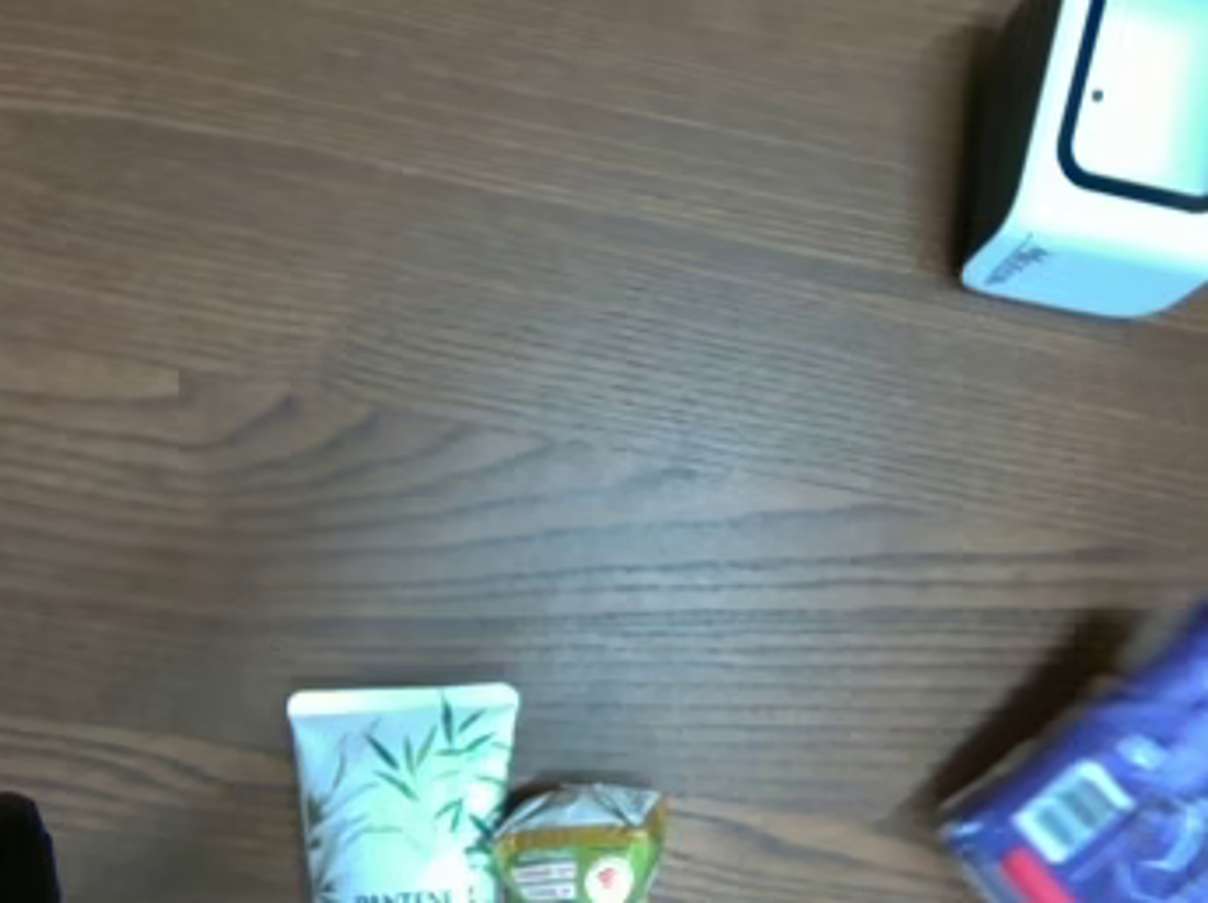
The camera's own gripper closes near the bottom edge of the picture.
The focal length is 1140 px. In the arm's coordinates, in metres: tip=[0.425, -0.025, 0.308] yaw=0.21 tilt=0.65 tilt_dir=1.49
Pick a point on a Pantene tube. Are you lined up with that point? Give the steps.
Pantene tube: at (404, 747)
Spot straight below the gripper: (442, 694)
Gap right in the picture: about -0.012 m
Gap up in the picture: about -0.018 m
Picture right, in the arm's axes = (cos(yaw), sin(yaw)) = (cos(0.21), sin(0.21)) = (0.978, 0.208)
Picture up, in the arm's axes = (-sin(yaw), cos(yaw)) = (-0.208, 0.978)
Move = gap right * picture right + gap up * picture up = -0.012 * (0.978, 0.208) + (-0.018) * (-0.208, 0.978) = (-0.008, -0.020) m
New position = tip + move = (0.425, -0.025) + (-0.008, -0.020) = (0.417, -0.045) m
Length of the move = sqrt((-0.008)^2 + (-0.020)^2) = 0.022 m
Lined up (within 0.02 m)? 0.022 >= 0.02, so no
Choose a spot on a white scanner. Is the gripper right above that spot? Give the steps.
White scanner: at (1136, 57)
Spot straight below the gripper: (442, 694)
Gap right in the picture: about 0.231 m
Gap up in the picture: about 0.223 m
Picture right, in the arm's axes = (cos(yaw), sin(yaw)) = (cos(0.21), sin(0.21)) = (0.978, 0.208)
Picture up, in the arm's axes = (-sin(yaw), cos(yaw)) = (-0.208, 0.978)
Move = gap right * picture right + gap up * picture up = 0.231 * (0.978, 0.208) + 0.223 * (-0.208, 0.978) = (0.180, 0.266) m
New position = tip + move = (0.425, -0.025) + (0.180, 0.266) = (0.605, 0.241) m
Length of the move = sqrt(0.180^2 + 0.266^2) = 0.321 m
Lined up (within 0.02 m)? 0.321 >= 0.02, so no
